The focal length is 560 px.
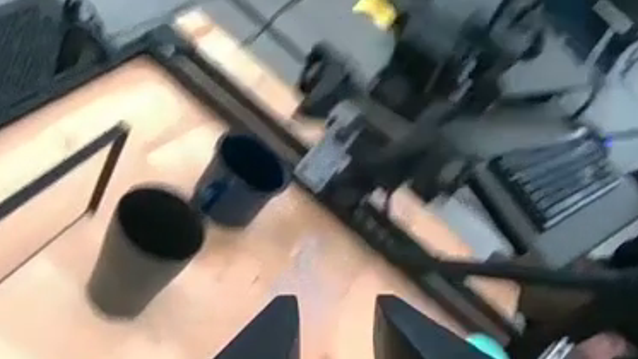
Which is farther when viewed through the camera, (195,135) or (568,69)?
(568,69)

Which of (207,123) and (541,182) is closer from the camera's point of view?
(207,123)

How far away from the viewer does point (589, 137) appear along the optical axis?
1346 millimetres

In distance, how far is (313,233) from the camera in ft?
2.59

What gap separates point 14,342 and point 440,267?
577 millimetres

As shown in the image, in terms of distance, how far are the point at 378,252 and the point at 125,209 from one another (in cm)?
47.2

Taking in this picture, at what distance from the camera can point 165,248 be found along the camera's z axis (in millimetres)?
487

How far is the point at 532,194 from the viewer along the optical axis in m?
1.03

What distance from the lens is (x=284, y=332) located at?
0.09 metres

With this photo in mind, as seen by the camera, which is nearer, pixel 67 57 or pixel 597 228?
pixel 67 57

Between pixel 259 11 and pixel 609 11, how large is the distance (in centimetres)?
192.6

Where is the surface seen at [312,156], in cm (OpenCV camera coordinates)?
(-1.2, -3.4, 84.8)

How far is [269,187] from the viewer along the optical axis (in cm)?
70.6

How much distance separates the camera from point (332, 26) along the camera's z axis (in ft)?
10.04

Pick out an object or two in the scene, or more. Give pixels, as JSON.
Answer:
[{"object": "dark mug", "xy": [242, 180]}]

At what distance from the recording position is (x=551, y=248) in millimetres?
983

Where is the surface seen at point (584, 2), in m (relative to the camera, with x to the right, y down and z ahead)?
(1.446, -0.961, 3.193)

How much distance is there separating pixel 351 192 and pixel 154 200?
0.41 m
